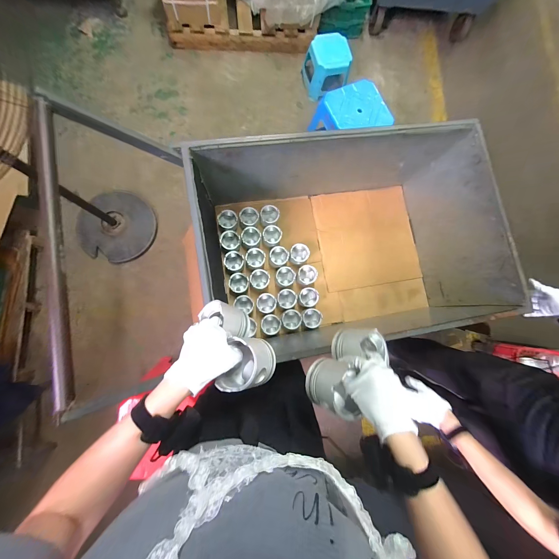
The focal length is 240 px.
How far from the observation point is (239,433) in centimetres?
41.1

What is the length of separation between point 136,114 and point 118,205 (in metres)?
0.612

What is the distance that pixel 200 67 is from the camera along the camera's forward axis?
58.49 inches

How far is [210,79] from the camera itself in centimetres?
153.1

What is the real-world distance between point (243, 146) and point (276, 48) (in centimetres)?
116.9

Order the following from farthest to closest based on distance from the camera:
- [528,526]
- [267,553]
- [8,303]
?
[8,303] → [528,526] → [267,553]

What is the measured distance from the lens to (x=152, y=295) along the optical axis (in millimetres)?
1415

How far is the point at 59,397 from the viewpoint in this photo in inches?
17.54

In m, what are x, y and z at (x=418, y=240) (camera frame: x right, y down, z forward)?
(0.752, -0.209, 1.271)

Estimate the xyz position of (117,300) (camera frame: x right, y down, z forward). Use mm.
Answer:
(-954, 122, 1382)

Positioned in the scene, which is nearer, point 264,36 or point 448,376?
point 448,376

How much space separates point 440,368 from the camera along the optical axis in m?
0.818

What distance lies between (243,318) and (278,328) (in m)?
0.638

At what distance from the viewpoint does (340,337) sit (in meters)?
0.499

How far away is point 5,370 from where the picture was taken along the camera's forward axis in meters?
1.109

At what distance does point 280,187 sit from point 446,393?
1.022 metres

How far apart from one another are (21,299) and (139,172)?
2.917ft

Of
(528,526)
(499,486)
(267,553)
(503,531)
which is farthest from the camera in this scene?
(503,531)

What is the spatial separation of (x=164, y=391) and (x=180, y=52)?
1.960m

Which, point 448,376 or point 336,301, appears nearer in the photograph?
point 448,376

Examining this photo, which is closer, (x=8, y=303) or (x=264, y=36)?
(x=8, y=303)

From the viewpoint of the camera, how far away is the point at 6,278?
1118mm

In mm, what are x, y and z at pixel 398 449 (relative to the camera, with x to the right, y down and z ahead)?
(171, 242, 336)
